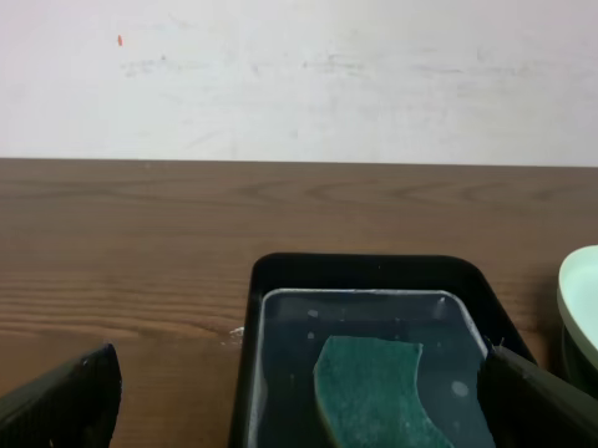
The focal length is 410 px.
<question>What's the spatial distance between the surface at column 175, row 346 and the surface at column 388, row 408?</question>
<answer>16.1 centimeters</answer>
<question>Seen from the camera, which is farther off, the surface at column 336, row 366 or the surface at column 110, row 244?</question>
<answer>the surface at column 110, row 244</answer>
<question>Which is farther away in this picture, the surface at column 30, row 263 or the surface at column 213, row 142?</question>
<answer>the surface at column 213, row 142</answer>
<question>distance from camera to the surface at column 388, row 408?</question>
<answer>23.1 centimeters</answer>
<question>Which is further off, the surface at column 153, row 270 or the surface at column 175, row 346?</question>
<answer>the surface at column 153, row 270</answer>
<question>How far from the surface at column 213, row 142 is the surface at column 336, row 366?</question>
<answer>41.4 centimeters</answer>
